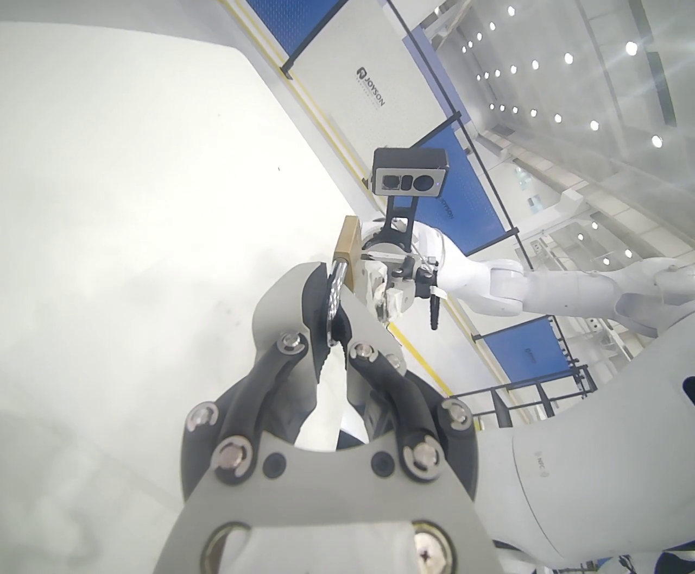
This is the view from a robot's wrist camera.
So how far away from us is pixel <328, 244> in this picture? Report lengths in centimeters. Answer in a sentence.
The distance from the camera to pixel <328, 244> is 54.9 cm.

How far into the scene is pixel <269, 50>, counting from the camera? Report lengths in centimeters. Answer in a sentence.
Seen from the camera, pixel <269, 50> lies at a depth of 238.2 cm.

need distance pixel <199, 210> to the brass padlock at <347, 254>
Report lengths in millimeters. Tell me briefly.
Straight-line distance, pixel <199, 210> to the brass padlock at <347, 254>: 263 mm.

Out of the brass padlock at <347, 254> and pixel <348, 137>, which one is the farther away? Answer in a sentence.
For the brass padlock at <347, 254> versus pixel <348, 137>, the deeper object is pixel <348, 137>.

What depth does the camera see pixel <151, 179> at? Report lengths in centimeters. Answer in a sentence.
Pixel <151, 179> sits 28.0 cm from the camera.

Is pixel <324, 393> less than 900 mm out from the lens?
Yes

